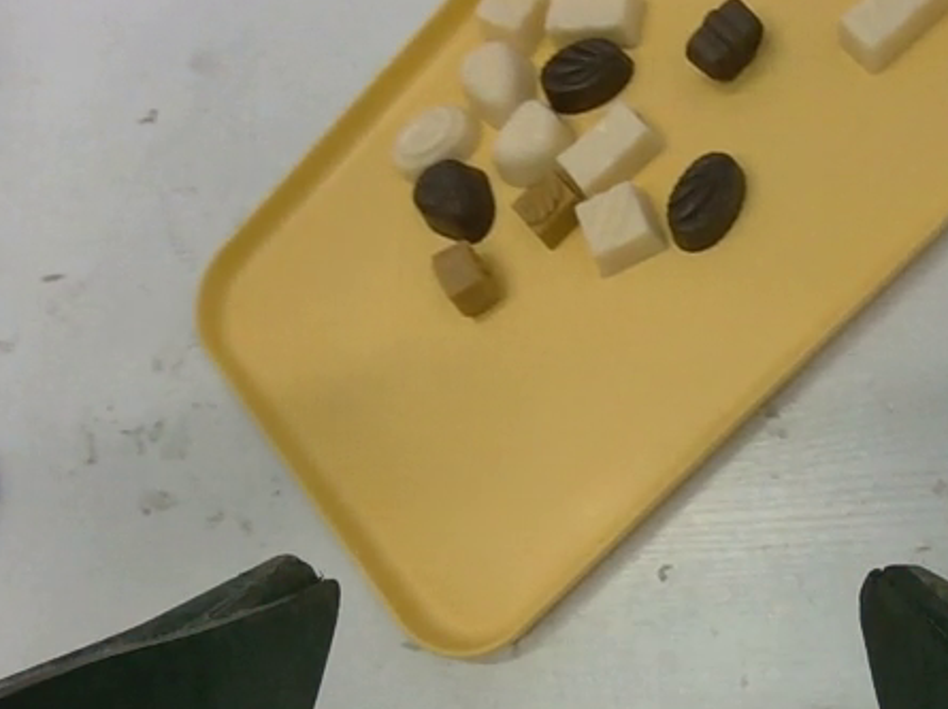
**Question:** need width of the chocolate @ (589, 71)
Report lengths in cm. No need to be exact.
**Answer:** Around 3 cm, I'd say.

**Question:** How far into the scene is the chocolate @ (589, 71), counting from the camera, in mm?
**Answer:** Maybe 352 mm.

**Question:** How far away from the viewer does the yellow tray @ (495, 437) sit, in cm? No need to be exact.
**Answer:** I'd estimate 35 cm.

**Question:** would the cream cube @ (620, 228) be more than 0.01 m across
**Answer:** Yes

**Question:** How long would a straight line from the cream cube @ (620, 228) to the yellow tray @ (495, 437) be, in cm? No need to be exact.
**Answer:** 9 cm or so.

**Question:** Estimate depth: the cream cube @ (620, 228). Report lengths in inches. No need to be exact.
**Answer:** Around 13 in.

